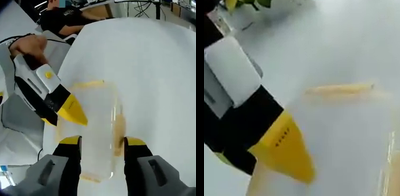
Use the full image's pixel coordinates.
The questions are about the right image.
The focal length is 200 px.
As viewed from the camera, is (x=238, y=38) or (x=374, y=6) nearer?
(x=374, y=6)

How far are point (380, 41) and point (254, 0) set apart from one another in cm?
39.1

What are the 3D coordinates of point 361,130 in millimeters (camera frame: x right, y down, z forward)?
(68, 37, 222)

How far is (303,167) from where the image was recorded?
4.79 inches

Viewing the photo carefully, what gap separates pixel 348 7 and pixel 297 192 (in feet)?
1.362

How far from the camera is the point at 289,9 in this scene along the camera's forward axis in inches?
23.31

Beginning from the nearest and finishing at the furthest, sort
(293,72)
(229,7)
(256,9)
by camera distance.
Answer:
(293,72), (229,7), (256,9)

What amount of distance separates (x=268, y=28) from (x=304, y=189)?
1.723 feet

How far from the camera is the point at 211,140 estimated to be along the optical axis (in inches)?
5.89

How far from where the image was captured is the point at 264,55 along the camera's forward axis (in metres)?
0.487

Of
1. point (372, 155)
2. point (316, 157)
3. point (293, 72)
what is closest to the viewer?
point (372, 155)

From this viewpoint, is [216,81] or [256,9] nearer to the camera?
[216,81]

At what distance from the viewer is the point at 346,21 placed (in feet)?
1.323

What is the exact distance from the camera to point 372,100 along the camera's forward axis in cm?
24.0

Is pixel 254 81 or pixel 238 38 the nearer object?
pixel 254 81

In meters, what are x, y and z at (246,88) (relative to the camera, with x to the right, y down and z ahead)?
(-0.029, -0.005, 0.100)

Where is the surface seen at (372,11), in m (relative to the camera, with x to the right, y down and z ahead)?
(0.140, -0.189, 0.384)

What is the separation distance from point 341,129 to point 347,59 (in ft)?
0.429

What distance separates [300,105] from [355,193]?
0.157 metres

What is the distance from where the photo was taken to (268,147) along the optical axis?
4.04 inches

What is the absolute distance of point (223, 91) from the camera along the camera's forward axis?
9.5 cm

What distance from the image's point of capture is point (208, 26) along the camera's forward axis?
10.4 cm

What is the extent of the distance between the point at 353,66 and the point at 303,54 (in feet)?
0.415
